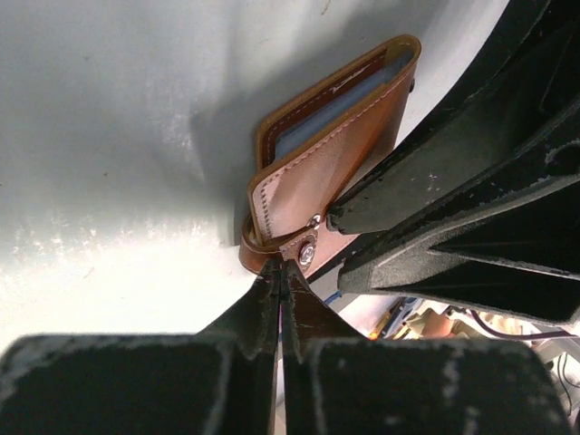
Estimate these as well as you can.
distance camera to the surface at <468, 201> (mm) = 113
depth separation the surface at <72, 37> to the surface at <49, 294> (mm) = 36
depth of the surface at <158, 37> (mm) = 76
